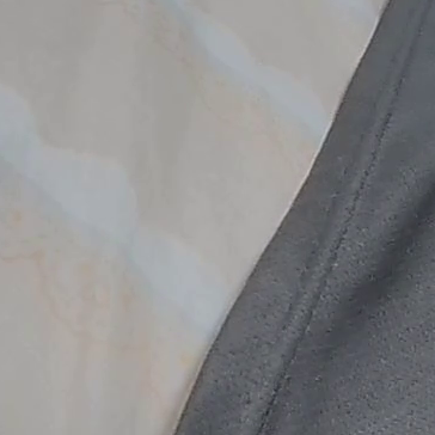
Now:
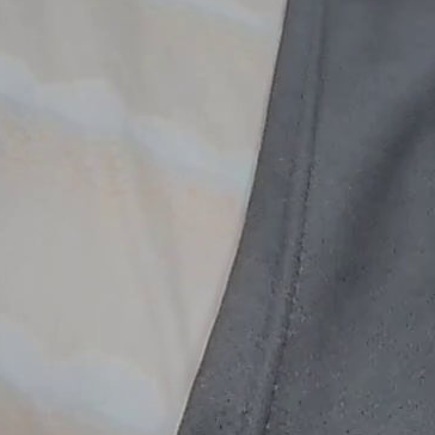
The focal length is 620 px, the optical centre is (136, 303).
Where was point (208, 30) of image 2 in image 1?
[276, 135]
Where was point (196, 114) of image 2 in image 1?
[225, 247]
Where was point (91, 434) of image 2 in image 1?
out of view
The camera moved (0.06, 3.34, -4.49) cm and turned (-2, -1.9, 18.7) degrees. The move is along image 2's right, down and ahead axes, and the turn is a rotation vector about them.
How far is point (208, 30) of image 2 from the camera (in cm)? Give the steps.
In image 1: (276, 135)
Lens distortion: too large to triangulate
Depth by eye ≈ 20.5 cm
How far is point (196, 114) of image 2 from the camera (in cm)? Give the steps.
In image 1: (225, 247)
Lens distortion: too large to triangulate
Depth by eye ≈ 18.4 cm
